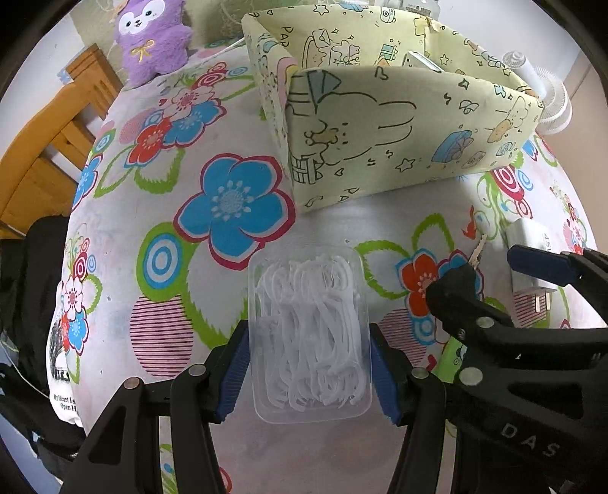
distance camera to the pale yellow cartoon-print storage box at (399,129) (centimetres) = 8.7
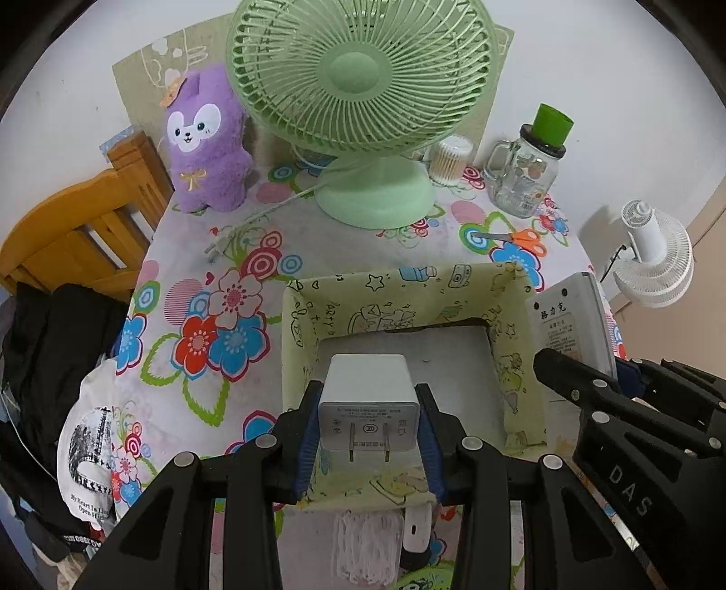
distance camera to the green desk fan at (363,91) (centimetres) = 15.2
